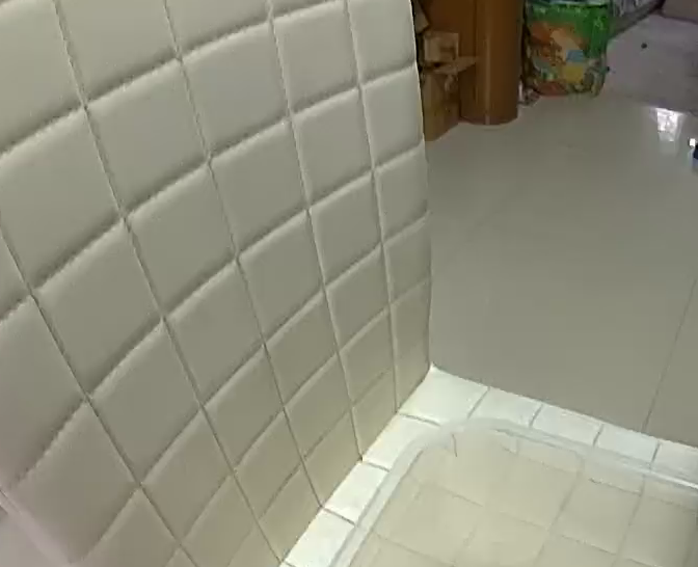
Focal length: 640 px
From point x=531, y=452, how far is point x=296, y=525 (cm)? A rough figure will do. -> I'd say 23 cm.
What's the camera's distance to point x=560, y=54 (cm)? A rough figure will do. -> Depth: 239 cm.
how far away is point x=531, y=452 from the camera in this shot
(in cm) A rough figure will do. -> It's 37 cm away.
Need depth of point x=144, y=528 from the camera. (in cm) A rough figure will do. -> Approximately 35 cm.
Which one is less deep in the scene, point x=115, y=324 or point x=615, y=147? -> Point x=115, y=324 is closest.
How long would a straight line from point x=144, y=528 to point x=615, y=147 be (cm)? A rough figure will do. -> Around 212 cm.
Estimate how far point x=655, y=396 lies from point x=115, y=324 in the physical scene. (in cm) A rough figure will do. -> Approximately 113 cm.
